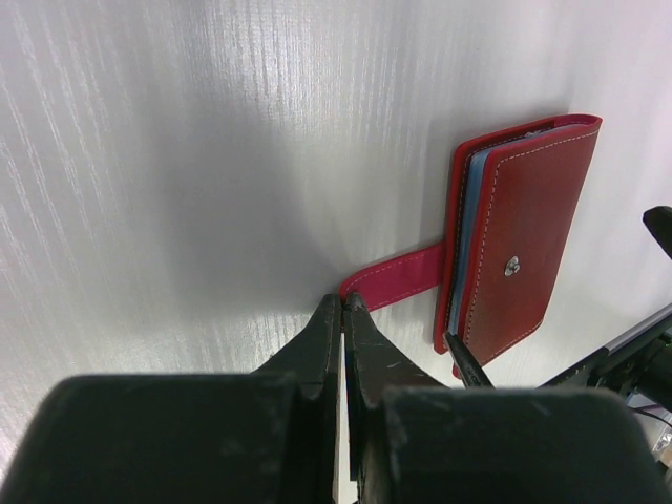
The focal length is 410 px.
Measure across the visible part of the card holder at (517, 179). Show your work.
Physical span ≈ 10.2 cm
Opposite edges: (436, 310), (598, 118)
Span in pixels = √((598 − 436)² + (310 − 118)²) = 251 px
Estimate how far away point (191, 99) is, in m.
0.097
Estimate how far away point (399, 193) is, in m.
0.146
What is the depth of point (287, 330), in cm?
14.6
